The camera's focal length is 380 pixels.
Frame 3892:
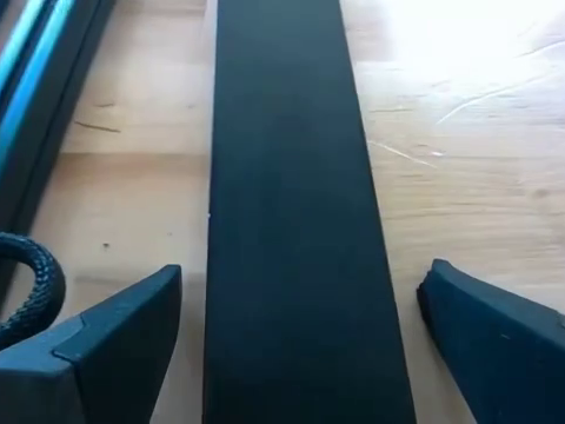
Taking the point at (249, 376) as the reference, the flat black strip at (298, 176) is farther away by 2 cm.
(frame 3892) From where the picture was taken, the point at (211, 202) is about 11 cm away.
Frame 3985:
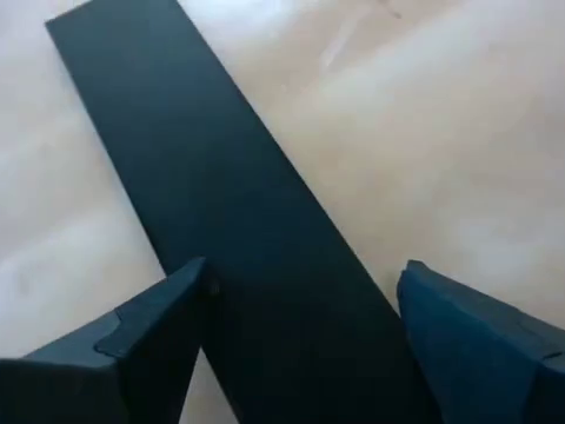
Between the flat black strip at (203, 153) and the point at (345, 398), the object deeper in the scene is the flat black strip at (203, 153).
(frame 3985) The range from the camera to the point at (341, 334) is 10 cm.
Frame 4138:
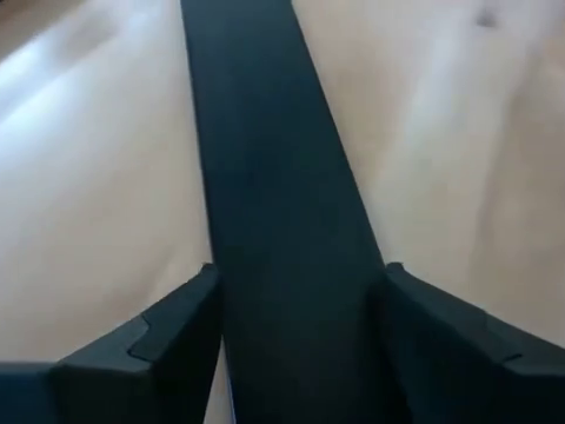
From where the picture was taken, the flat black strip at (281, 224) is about 10 cm away.
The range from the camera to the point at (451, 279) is 10 cm.
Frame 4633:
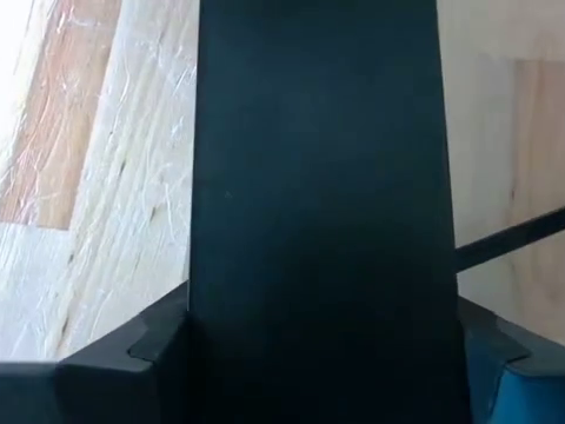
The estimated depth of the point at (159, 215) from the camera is 13 cm.
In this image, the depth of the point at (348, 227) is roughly 7 cm.
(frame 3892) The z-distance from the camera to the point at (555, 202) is 11 cm.
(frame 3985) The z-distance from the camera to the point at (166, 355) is 7 cm.
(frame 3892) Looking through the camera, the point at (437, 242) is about 11 cm away.
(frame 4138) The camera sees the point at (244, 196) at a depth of 10 cm.
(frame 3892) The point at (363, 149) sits 12 cm from the camera.
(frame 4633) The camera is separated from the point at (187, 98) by 14 cm.
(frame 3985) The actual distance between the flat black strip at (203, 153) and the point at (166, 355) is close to 6 cm.
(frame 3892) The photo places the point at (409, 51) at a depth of 13 cm.
